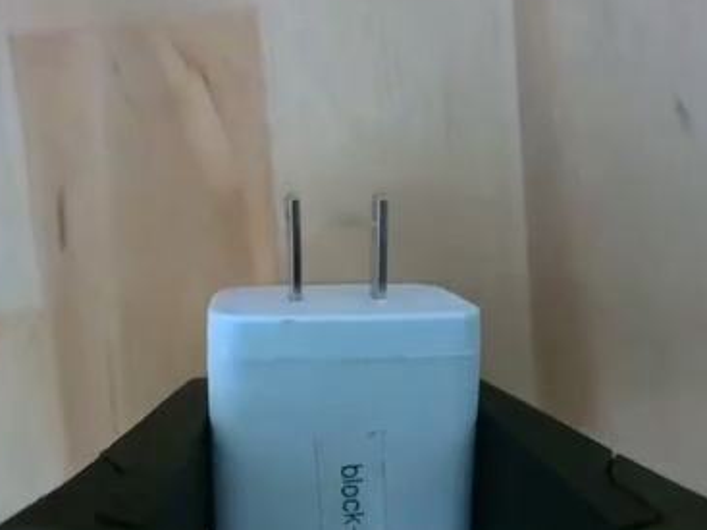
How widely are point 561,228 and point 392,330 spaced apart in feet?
0.146

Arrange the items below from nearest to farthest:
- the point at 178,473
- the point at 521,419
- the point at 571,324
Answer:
the point at 178,473 < the point at 521,419 < the point at 571,324

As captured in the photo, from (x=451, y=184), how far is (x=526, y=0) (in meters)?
0.031

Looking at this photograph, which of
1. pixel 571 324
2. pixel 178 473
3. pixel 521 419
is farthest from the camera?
pixel 571 324

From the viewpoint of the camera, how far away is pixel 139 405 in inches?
4.13

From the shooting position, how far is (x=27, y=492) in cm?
10.4

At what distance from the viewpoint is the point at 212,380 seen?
0.079m

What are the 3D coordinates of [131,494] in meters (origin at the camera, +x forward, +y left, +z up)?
(0.062, 0.023, -0.024)

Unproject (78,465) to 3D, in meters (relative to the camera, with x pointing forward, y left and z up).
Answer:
(0.105, 0.049, -0.036)

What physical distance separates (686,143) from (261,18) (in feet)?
0.240

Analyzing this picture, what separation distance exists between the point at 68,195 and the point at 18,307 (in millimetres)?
21

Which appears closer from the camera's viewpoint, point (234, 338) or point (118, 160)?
point (234, 338)

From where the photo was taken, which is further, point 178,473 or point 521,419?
point 521,419

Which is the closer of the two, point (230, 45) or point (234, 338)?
point (234, 338)

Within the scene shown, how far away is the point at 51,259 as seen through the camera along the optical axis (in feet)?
0.331

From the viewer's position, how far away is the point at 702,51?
10.9cm

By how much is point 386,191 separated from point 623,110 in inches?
1.61

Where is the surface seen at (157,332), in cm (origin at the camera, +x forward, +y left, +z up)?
(10.4, 3.4, -1.2)

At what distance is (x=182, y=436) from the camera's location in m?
0.077

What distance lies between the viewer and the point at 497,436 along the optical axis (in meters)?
0.085

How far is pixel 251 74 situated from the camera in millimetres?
102

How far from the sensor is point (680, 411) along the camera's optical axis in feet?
0.376
